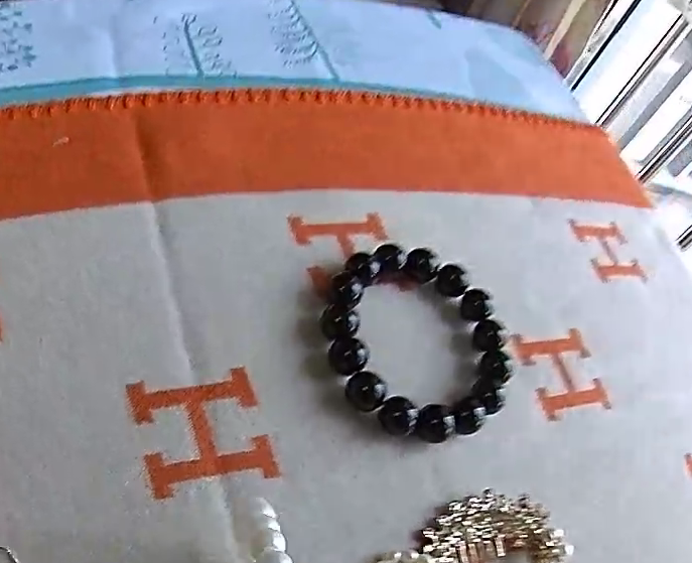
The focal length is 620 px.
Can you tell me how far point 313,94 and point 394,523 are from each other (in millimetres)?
235

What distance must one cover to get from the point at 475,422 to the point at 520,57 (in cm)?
34.4

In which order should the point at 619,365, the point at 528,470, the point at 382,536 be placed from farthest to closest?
1. the point at 619,365
2. the point at 528,470
3. the point at 382,536

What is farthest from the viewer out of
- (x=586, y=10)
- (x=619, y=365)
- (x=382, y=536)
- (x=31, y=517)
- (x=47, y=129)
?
(x=586, y=10)

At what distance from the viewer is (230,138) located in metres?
0.299

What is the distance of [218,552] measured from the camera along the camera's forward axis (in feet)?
0.610

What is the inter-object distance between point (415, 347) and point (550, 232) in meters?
0.132

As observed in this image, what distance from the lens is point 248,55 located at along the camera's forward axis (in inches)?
13.73

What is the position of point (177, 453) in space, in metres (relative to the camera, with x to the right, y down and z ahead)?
(-0.058, 0.058, 0.201)

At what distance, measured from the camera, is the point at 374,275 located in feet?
0.866

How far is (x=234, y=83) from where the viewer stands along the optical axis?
0.329m

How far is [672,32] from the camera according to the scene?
747 millimetres

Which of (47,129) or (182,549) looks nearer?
(182,549)

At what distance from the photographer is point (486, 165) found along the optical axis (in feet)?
1.165

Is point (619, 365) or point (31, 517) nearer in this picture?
point (31, 517)

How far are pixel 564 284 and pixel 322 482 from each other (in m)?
0.181

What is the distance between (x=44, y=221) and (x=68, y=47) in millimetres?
136

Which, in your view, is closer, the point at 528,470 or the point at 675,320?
the point at 528,470

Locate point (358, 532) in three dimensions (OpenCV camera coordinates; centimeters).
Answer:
(0.5, 8.8, 20.6)

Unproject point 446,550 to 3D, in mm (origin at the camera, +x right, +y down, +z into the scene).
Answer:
(40, 97, 213)

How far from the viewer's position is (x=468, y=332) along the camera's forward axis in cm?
27.7

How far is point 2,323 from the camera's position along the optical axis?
0.678ft

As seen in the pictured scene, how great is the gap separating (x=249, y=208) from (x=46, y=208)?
89 millimetres
